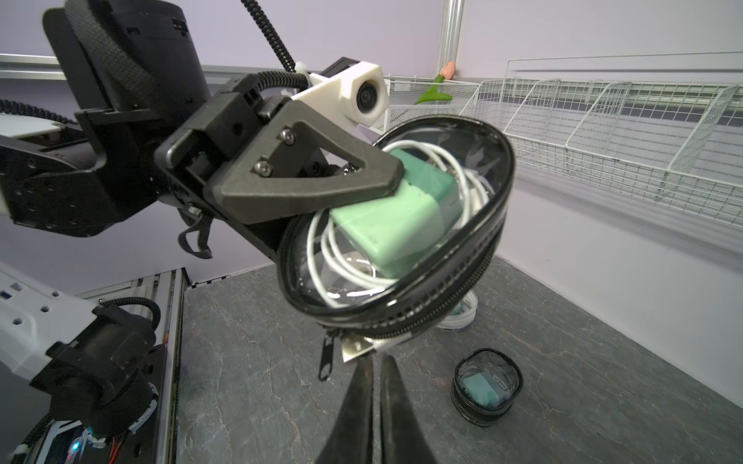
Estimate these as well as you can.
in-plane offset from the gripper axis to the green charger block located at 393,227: 1 cm to the right and 5 cm up
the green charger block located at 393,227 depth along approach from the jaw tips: 2 cm
